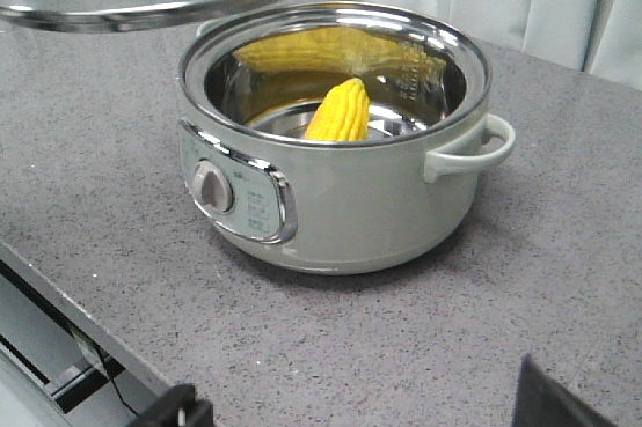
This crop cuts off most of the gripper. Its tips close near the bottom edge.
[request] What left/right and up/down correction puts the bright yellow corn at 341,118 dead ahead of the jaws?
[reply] left 1.2 centimeters, then up 1.8 centimeters
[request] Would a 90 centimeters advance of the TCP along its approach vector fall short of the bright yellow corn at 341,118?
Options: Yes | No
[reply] No
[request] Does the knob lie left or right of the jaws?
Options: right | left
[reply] left
